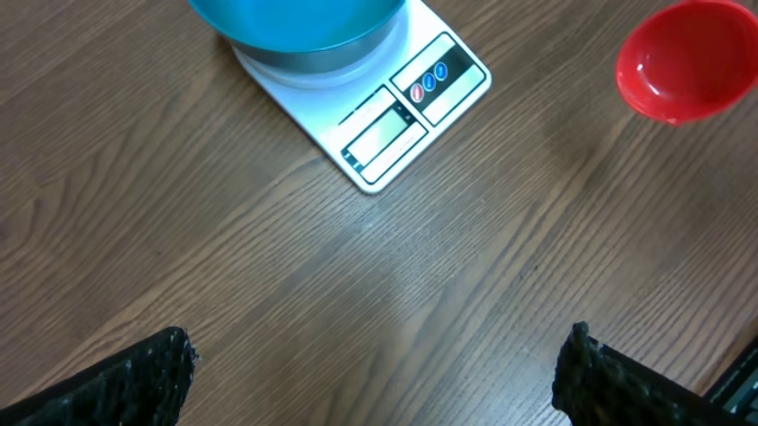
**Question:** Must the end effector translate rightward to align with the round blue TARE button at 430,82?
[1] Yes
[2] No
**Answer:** 1

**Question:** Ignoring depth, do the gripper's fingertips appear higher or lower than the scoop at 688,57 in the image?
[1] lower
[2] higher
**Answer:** 1

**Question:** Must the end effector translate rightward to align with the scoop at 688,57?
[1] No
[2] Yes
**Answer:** 2

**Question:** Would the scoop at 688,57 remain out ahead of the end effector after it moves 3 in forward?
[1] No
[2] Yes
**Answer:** 2

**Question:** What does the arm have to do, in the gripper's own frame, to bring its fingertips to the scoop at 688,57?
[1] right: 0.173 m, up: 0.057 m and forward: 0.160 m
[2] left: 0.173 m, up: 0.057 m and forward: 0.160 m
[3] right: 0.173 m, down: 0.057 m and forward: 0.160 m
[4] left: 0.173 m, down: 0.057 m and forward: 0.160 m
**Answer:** 1

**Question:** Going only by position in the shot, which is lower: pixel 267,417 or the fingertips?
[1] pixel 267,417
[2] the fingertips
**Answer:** 1

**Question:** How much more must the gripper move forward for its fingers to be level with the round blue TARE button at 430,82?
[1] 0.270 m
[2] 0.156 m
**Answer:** 1

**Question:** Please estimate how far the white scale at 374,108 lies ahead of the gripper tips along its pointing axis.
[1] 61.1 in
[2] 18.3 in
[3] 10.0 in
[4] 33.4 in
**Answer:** 3

